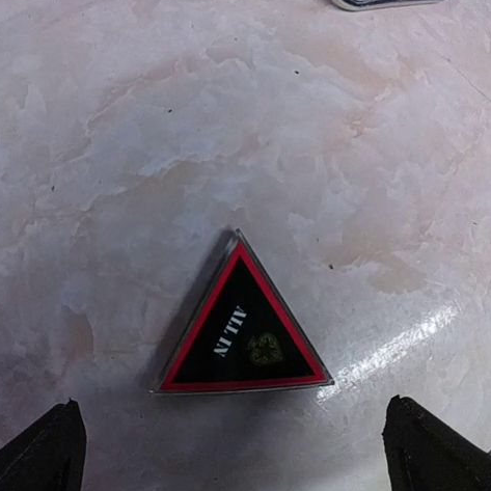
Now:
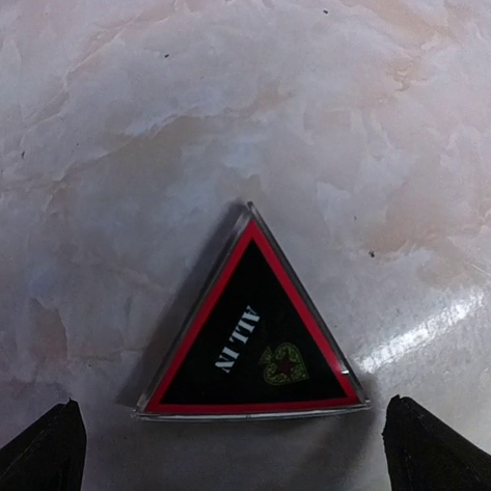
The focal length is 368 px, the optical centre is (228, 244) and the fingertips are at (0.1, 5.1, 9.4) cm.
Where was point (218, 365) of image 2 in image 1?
[216, 351]
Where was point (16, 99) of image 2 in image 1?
[44, 140]
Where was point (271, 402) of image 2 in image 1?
[256, 379]
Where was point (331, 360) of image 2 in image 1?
[302, 347]
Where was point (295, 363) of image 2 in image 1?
[273, 349]
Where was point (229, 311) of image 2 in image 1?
[223, 311]
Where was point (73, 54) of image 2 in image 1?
[92, 105]
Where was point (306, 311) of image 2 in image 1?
[281, 310]
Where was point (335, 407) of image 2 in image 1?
[306, 383]
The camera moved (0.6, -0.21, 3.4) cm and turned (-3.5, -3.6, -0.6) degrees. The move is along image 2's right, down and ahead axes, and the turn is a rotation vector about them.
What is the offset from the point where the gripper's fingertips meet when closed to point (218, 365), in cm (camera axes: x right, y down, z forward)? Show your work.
Same point in image 1: (216, 351)
Lens distortion: small
With the camera's turn undone = (216, 351) rotated by (3.5, 3.6, 0.6) degrees = (238, 327)
Shift in y = 327 - 365 = -38 px
Pixels from centre = 327 - 244 = 83 px
Depth = (focal length * move down - pixels from centre * move ahead) / shift = (368 * (-0.21) - 83 * 3.4) / (-38) = (-77.28 - 282.2) / (-38) = -359.48 / (-38) = 9.5 cm
Right of the camera = (x - centre x) * depth / focal length = (218 - 228) * 9.5 / 368 = -0.3 cm
Down from the camera = (y - centre y) * depth / focal length = (365 - 244) * 9.5 / 368 = 3.1 cm
Offset = (right, down, depth) - fingertips = (-0.3, 3.1, 9.5) - (0.1, 5.1, 9.4) = (-0.4, -2.0, 0.1) cm
Would the fingertips close on that exact spot? maybe
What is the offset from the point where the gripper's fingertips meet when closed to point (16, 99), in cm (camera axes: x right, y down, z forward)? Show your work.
Same point in image 1: (44, 140)
Lens distortion: too large to triangulate
Depth by eye ~ 11.3 cm
Right of the camera ~ -7.9 cm
Down from the camera ~ -5.4 cm
Offset = (right, down, depth) - fingertips = (-7.9, -5.4, 11.3) - (0.1, 5.1, 9.4) = (-8.0, -10.5, 1.9) cm
Would the fingertips close on that exact spot? no
